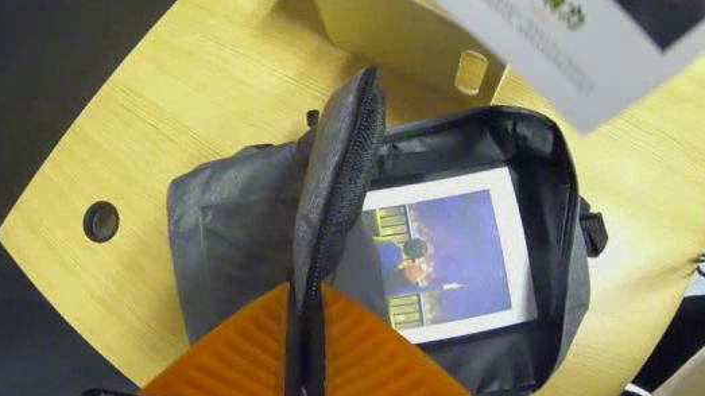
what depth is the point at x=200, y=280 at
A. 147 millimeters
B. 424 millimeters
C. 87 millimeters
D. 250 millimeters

B.

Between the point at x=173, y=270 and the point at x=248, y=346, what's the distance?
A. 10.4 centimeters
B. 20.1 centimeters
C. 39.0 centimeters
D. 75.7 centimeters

C.

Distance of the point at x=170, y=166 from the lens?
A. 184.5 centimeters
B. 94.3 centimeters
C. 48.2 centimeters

C.

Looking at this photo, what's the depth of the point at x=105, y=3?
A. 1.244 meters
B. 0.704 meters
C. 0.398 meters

C.

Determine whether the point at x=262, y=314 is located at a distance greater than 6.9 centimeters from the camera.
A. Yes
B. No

A.

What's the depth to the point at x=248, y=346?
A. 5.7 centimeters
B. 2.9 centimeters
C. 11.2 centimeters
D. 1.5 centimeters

C.

